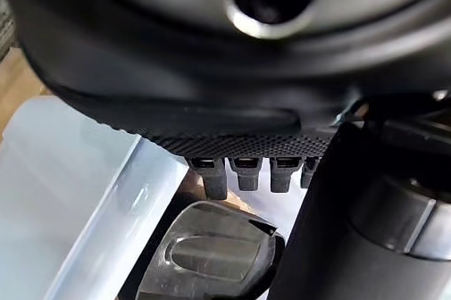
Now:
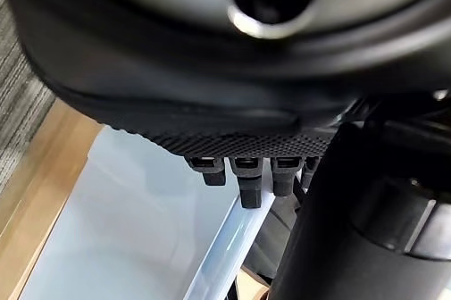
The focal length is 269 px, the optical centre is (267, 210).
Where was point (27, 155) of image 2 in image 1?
out of view
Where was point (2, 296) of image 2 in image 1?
out of view
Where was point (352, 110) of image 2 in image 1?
on the gripper
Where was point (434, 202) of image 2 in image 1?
on the gripper
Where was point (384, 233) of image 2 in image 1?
on the gripper
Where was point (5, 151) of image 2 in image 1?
out of view
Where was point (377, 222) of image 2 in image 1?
on the gripper
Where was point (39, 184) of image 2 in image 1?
out of view
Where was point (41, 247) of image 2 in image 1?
out of view
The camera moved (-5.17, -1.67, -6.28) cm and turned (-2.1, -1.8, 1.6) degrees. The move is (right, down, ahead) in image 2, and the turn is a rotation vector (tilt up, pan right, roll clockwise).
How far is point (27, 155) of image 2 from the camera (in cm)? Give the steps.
Match in image 1: out of view, so can't triangulate
Depth by eye ≈ 45.7 cm
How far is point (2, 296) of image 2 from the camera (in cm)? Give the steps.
Match in image 1: out of view, so can't triangulate
Depth by eye ≈ 38.5 cm
